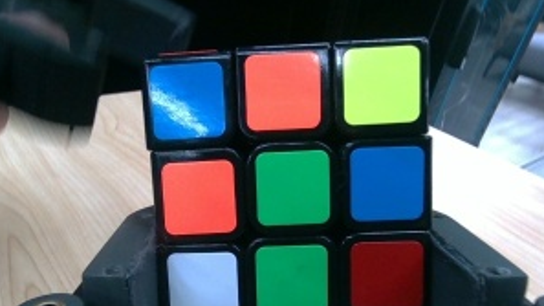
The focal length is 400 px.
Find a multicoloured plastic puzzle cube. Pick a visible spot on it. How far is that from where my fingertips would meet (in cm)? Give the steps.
Where the fingertips would meet: at (282, 232), depth ≈ 11.2 cm
Multicoloured plastic puzzle cube: at (288, 140), depth ≈ 8.1 cm
Forward = object depth - fingertip depth = 8.1 - 11.2 = -3.1 cm
Right of the fingertips ≈ -0.1 cm
Down from the fingertips ≈ -2.1 cm
Distance = √(forward² + right² + down²) = √((-3.1)² + (-0.1)² + (-2.1)²) = 3.7 cm
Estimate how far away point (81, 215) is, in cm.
28.4
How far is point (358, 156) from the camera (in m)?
0.081
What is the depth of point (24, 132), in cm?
37.1
